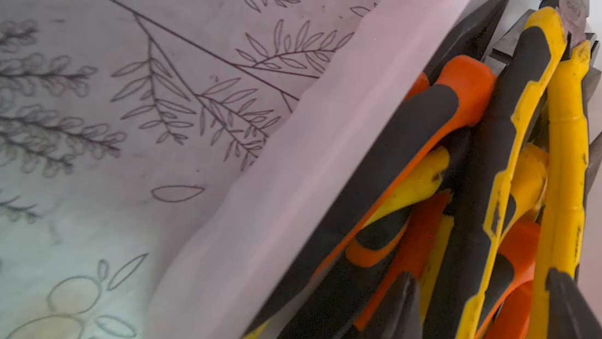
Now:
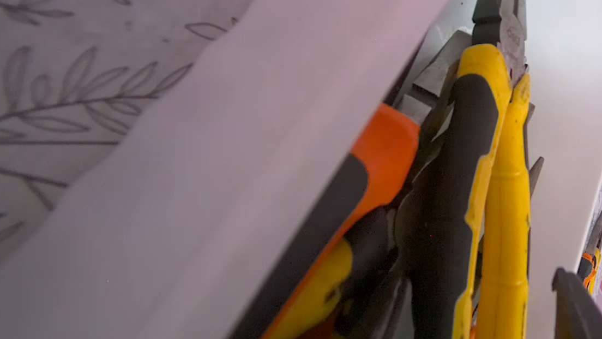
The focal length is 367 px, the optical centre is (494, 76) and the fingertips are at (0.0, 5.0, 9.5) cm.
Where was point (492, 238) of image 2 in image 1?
[553, 173]
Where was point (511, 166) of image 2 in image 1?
[569, 112]
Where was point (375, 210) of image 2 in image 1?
[464, 129]
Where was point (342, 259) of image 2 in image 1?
[442, 155]
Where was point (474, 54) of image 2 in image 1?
[535, 15]
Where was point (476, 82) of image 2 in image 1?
[534, 31]
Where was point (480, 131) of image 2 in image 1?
[532, 64]
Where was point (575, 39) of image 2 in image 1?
out of view
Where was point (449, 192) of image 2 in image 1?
[501, 100]
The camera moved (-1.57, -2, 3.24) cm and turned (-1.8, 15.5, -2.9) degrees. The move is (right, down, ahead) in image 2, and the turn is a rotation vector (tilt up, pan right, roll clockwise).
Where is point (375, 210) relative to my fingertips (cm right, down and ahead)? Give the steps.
Match in image 1: (464, 129)
Lens distortion: small
Without the rotation = (464, 129) rotated by (1.8, -15.5, 2.9) degrees = (357, 116)
Parallax in y = 116 - 210 = -94 px
Pixels from centre = 116 - 76 = 40 px
Depth = (focal length × move down - pixels from centre × move ahead) / parallax = (367 × (-2) - 40 × 3.24) / (-94) = (-734 - 129.6) / (-94) = -863.6 / (-94) = 9.2 cm
Right of the camera ≈ -3.0 cm
Down from the camera ≈ 3.1 cm
Offset = (right, down, depth) - fingertips = (-3.0, 3.1, 9.2) - (0.0, 5.0, 9.5) = (-3.0, -1.9, -0.3) cm
Would the fingertips close on that exact spot? no
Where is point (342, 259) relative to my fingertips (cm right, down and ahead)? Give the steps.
Match in image 1: (442, 155)
Lens distortion: small
Without the rotation = (442, 155) rotated by (1.8, -15.5, 2.9) degrees = (331, 143)
Parallax in y = 143 - 259 = -116 px
Pixels from centre = 143 - 76 = 67 px
Depth = (focal length × move down - pixels from centre × move ahead) / parallax = (367 × (-2) - 67 × 3.24) / (-116) = (-734 - 217.08) / (-116) = -951.08 / (-116) = 8.2 cm
Right of the camera ≈ -3.4 cm
Down from the camera ≈ 3.8 cm
Offset = (right, down, depth) - fingertips = (-3.4, 3.8, 8.2) - (0.0, 5.0, 9.5) = (-3.4, -1.2, -1.3) cm
Would the fingertips close on that exact spot? maybe
